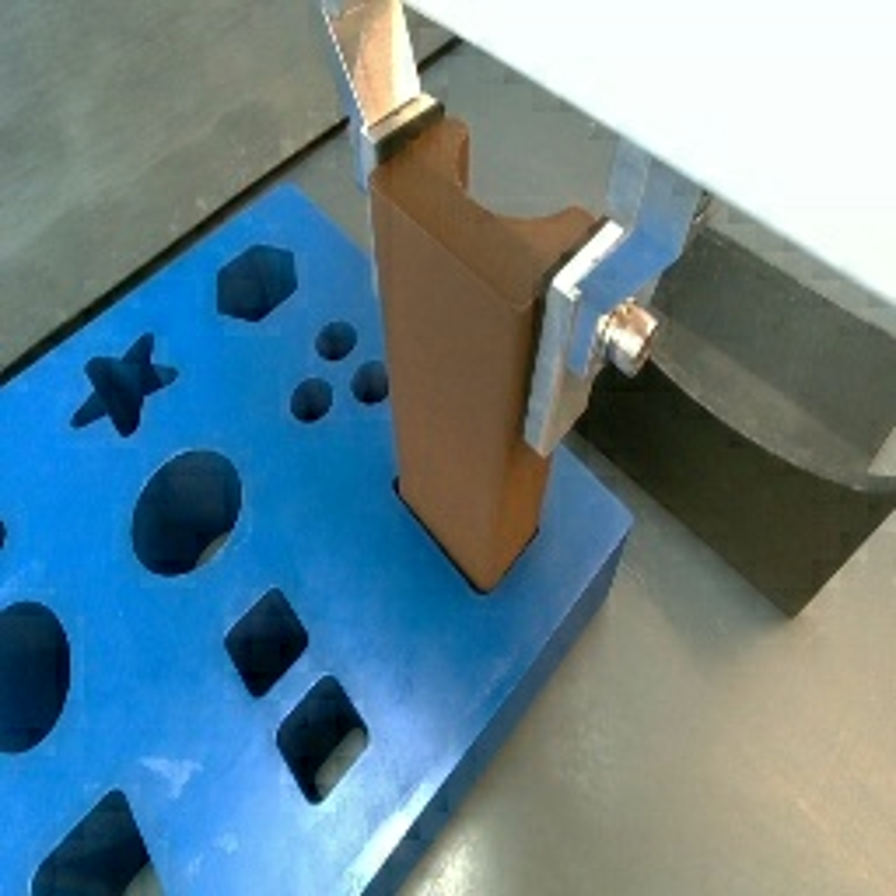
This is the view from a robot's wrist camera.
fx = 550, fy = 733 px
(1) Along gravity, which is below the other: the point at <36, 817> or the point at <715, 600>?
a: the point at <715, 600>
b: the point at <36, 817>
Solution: a: the point at <715, 600>
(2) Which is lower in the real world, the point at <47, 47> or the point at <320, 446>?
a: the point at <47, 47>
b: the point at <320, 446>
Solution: b: the point at <320, 446>
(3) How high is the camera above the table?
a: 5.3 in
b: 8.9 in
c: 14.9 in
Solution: b: 8.9 in
